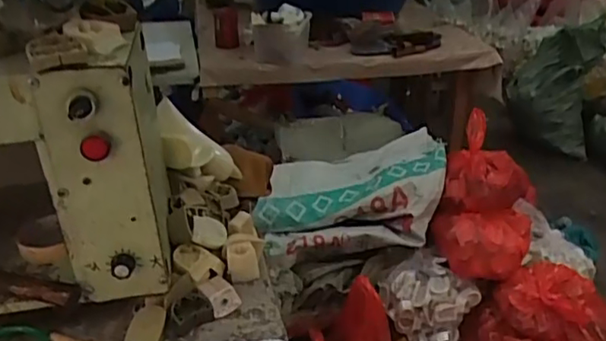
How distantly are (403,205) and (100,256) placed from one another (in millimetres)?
757

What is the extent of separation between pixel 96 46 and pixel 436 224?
905mm

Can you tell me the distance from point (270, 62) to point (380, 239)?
0.542 m

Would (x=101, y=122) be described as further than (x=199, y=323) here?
No

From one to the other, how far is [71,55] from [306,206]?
0.772 metres

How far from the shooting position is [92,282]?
69.6 centimetres

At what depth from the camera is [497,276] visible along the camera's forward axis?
1.289 m

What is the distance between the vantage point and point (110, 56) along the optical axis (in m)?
0.612

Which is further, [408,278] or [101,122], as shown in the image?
[408,278]

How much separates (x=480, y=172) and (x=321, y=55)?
0.542m

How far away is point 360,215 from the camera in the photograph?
129.7 centimetres

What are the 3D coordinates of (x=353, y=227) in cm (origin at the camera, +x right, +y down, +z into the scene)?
(11.0, 12.3, 128.5)

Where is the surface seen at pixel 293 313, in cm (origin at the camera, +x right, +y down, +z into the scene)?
(-2.1, 30.4, 128.6)

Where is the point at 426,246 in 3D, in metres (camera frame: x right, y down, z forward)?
(0.276, 0.168, 1.323)

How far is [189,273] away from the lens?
0.756m

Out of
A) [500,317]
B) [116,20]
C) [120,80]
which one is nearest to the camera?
[120,80]

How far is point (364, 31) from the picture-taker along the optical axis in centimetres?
174.0

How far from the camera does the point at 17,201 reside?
0.856 metres

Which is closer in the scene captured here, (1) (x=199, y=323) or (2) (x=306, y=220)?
(1) (x=199, y=323)

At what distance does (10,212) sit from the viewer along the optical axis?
2.797ft

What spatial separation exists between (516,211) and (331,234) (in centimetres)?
43.5

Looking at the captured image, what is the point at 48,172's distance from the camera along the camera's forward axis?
63.2 cm

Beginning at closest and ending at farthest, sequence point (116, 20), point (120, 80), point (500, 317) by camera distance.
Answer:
point (120, 80), point (116, 20), point (500, 317)
